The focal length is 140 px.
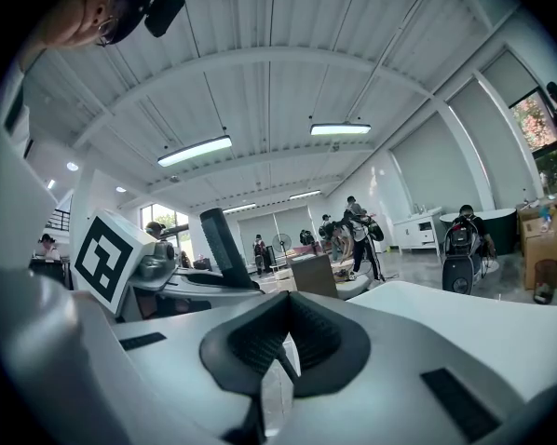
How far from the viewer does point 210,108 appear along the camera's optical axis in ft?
6.86

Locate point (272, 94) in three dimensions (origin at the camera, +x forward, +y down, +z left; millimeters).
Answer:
(2123, -2404, 143)

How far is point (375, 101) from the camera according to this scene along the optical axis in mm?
2397

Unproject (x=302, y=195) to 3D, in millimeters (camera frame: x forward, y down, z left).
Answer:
(6368, -1217, -1083)

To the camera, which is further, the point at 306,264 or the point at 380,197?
the point at 380,197

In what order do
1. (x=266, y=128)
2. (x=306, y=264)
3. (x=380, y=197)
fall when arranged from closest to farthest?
1. (x=306, y=264)
2. (x=266, y=128)
3. (x=380, y=197)

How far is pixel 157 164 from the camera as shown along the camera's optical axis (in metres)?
2.96

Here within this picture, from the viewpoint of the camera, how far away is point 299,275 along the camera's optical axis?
207.1cm

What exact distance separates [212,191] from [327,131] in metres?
4.52

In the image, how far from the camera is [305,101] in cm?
239.6

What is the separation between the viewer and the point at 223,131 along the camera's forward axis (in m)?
2.75

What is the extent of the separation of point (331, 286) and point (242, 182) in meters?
4.63

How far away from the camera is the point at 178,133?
7.770 feet

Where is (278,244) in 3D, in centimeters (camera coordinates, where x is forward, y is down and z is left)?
(610.1, 94.8, -1.7)

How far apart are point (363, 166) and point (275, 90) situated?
5007 millimetres

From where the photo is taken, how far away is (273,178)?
5.56m

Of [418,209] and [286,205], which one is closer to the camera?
[418,209]

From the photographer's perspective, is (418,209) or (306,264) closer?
(306,264)

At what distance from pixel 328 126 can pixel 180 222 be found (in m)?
7.50

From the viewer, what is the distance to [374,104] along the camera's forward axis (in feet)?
8.25

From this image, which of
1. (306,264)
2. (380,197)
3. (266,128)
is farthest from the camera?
(380,197)

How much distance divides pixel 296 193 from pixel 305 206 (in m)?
0.75

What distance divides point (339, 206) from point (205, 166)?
6.23 meters
